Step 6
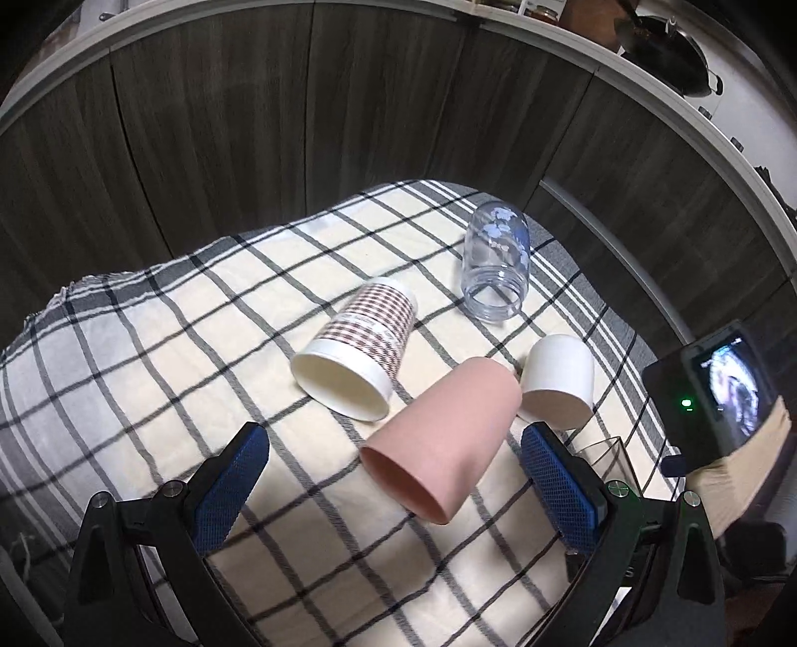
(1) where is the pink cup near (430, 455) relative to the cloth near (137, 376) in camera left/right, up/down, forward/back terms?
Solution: right by 25cm, down by 3cm and back by 4cm
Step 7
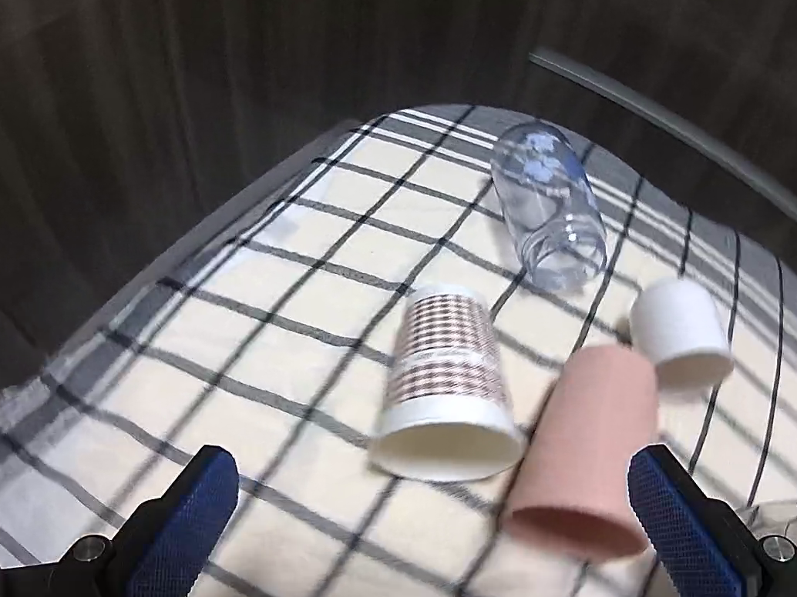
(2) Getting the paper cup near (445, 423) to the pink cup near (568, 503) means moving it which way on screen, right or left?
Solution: right
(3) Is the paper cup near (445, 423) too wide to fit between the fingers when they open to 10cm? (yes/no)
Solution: no
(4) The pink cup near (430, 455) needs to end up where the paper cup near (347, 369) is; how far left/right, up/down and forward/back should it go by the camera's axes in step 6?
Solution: left by 5cm, up by 4cm and forward by 2cm
